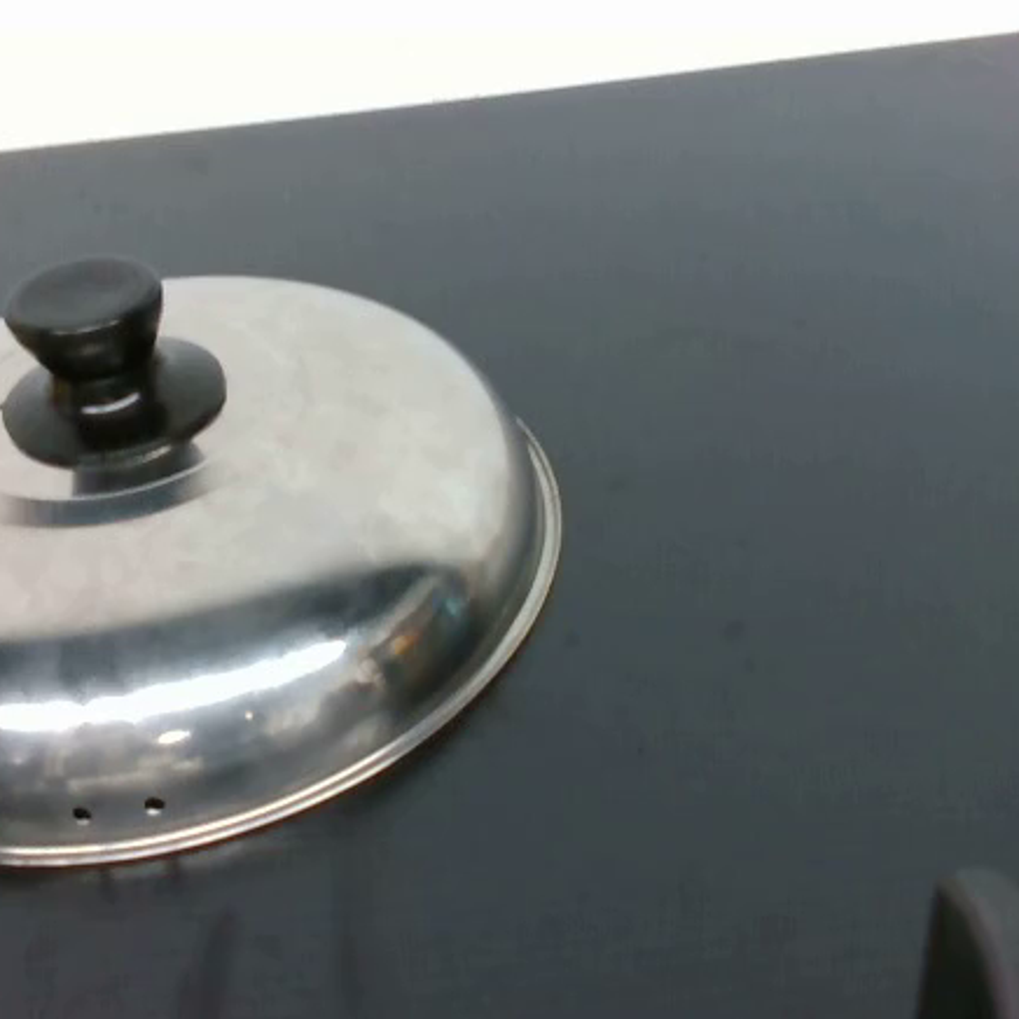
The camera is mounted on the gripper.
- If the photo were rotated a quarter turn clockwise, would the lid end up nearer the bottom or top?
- Top
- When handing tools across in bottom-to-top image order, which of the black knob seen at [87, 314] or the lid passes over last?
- The black knob
